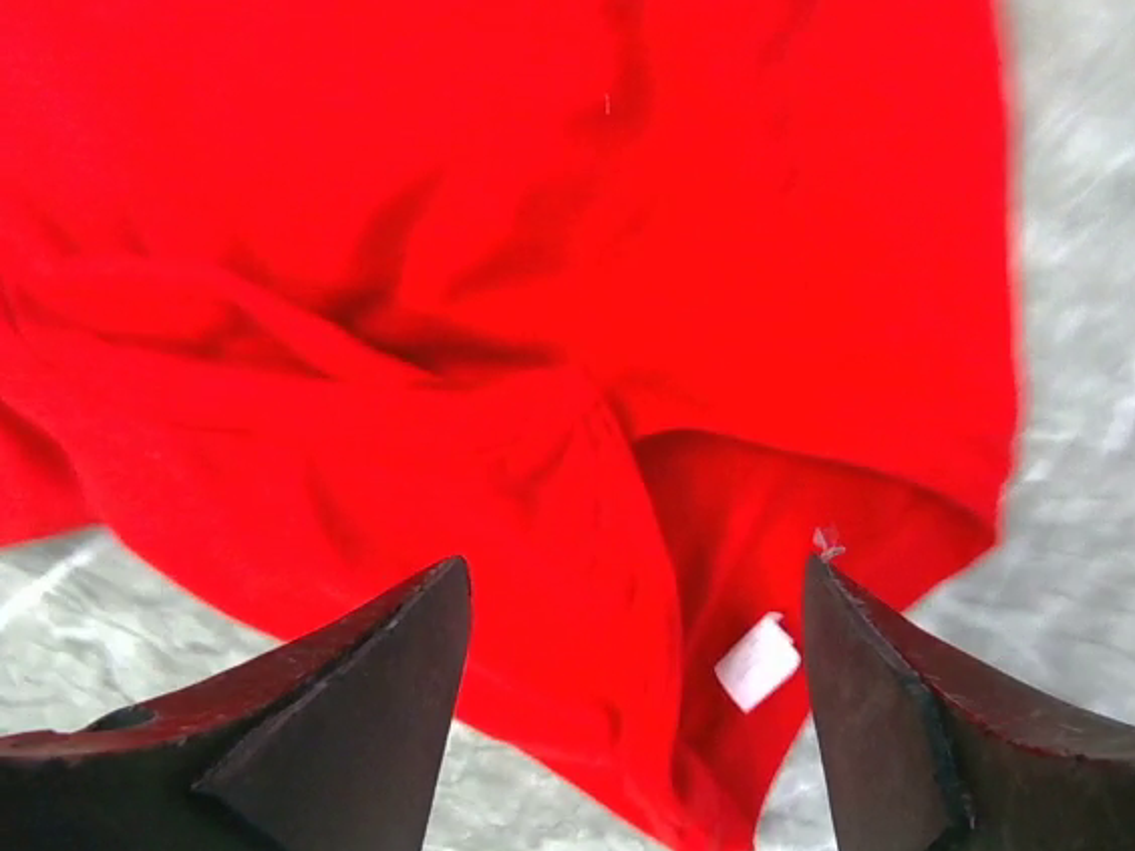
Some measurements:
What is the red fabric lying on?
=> A mottled grey surface
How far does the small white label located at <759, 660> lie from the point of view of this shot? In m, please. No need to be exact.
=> 0.26 m
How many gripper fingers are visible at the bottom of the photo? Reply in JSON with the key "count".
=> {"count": 2}
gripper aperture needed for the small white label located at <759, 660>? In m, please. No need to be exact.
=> 0.02 m
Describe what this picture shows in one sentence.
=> A crumpled red cloth with a small white tag lies on a mottled grey surface, with two dark gripper fingers reaching in from the bottom.
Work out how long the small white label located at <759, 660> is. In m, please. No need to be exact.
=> 0.03 m
